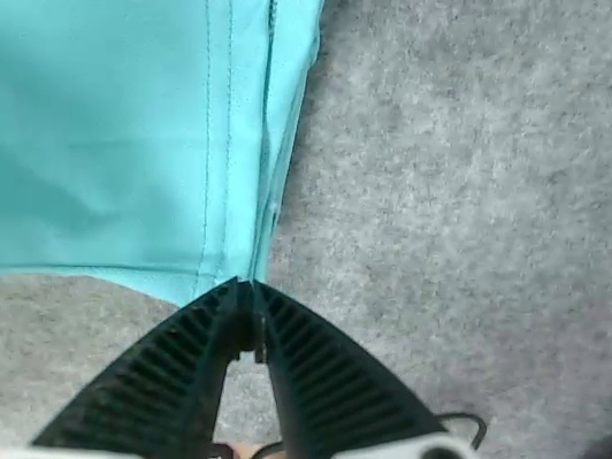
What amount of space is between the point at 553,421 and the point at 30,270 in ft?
0.857

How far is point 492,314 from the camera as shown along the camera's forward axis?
242 mm

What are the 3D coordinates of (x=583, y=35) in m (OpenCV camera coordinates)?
(0.092, -0.065, 0.178)

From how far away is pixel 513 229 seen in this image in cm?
21.9

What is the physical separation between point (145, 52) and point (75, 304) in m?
0.117

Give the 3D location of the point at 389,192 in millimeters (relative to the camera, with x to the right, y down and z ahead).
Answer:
(34, -15, 212)

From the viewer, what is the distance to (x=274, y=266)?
0.232 metres

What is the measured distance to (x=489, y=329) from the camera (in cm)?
24.7

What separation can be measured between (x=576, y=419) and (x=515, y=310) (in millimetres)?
82

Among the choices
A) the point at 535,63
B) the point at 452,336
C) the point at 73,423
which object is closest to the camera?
the point at 73,423

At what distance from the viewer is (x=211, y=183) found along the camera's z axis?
187 millimetres

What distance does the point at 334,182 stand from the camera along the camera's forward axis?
21.0 cm

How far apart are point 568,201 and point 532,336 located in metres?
0.071

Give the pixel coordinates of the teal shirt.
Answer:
(73, 104)

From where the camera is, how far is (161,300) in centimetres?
22.1

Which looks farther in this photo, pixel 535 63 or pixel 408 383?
pixel 408 383

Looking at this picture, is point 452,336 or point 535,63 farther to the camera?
point 452,336

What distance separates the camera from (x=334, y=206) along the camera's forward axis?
216mm
